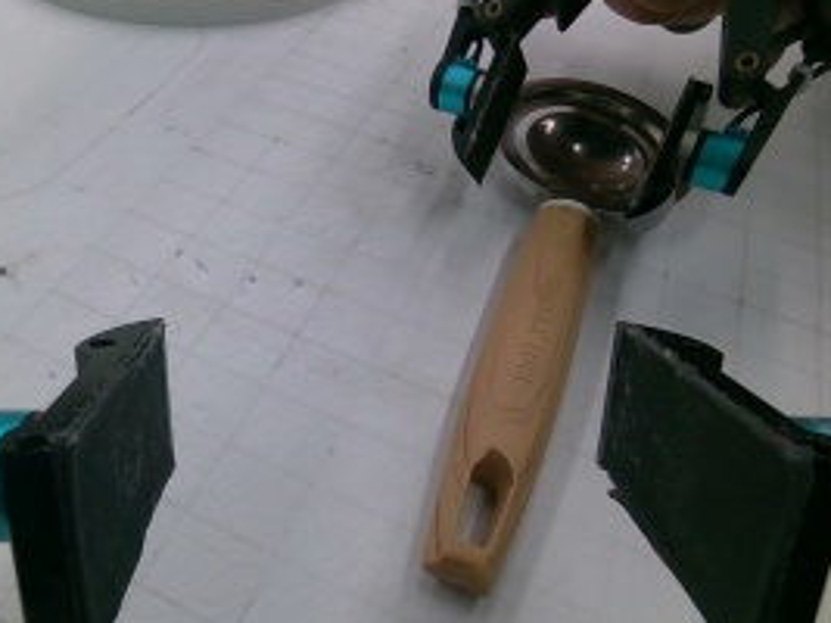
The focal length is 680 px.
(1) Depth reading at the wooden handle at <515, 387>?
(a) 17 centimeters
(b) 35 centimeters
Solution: (a) 17 centimeters
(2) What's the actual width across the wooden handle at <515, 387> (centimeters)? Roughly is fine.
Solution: 2 centimeters.
